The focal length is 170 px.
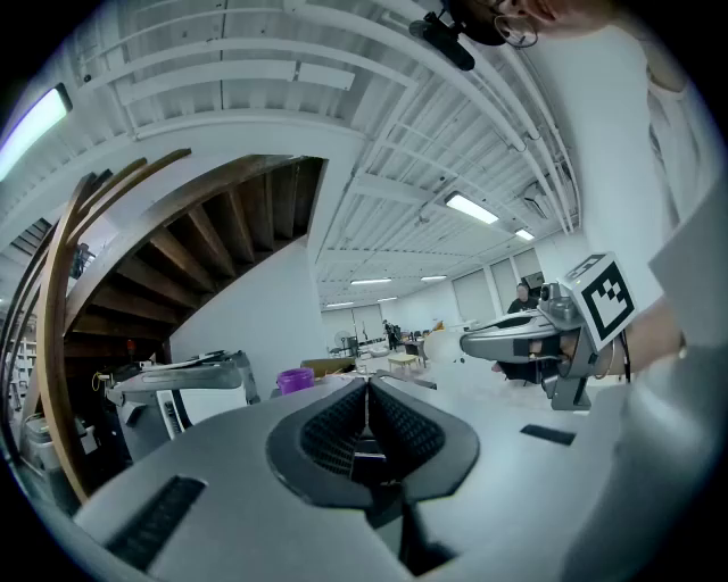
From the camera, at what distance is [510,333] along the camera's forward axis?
14.5 cm

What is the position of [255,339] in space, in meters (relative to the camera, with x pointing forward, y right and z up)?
(1.740, -1.249, -0.550)

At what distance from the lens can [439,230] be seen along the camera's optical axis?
9.519ft

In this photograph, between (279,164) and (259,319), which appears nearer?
(279,164)

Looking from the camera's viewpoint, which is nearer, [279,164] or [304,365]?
[279,164]

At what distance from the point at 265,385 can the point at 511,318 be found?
2.281 metres

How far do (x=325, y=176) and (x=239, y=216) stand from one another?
76.1 cm

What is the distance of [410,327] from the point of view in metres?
4.900

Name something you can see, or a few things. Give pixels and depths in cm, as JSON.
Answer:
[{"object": "purple cup", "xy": [294, 381], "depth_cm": 64.5}]

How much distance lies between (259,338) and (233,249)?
102.0cm

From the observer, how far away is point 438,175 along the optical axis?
165.5 centimetres

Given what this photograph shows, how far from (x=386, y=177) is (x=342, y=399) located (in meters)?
2.022

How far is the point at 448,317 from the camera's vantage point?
440.5cm

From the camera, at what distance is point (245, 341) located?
5.464 ft

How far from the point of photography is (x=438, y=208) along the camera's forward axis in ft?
6.468

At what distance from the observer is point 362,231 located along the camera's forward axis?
2.648 metres

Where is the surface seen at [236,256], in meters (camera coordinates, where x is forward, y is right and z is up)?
(1.552, -1.358, 0.374)
